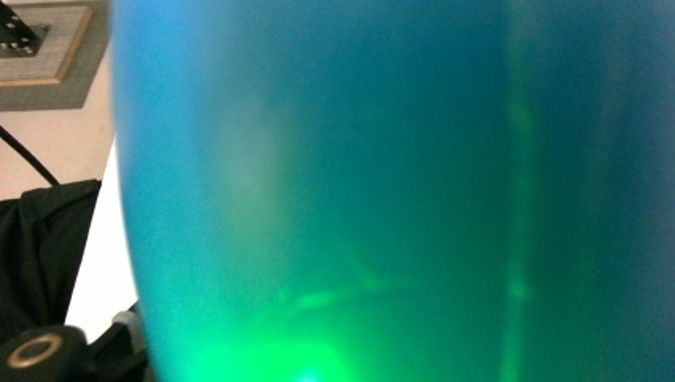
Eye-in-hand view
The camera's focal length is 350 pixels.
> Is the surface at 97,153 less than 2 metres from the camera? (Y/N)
Y.
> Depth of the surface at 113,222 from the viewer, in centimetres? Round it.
Approximately 25 centimetres.
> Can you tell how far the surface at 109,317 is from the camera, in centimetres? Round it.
Approximately 22 centimetres.
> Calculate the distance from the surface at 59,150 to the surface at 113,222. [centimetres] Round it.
Approximately 110 centimetres.
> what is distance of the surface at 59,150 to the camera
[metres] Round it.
Approximately 1.08 metres.
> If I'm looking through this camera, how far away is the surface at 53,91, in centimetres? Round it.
Approximately 120 centimetres.
